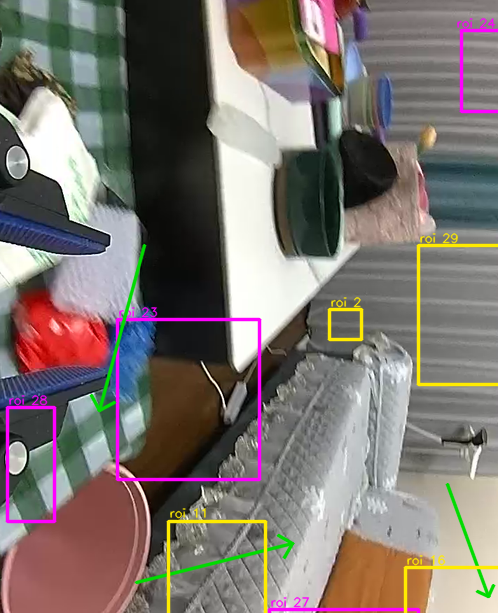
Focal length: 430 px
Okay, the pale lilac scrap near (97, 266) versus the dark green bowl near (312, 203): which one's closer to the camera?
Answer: The pale lilac scrap
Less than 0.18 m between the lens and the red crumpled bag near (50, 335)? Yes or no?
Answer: No
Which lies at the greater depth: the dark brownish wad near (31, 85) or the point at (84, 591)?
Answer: The point at (84, 591)
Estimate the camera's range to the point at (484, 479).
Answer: 2.131 m
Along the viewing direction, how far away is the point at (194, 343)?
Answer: 0.416 m
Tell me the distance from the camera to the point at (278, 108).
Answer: 0.508 m
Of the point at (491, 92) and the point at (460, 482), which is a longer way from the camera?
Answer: The point at (460, 482)
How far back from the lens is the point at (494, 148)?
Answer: 1.786 m
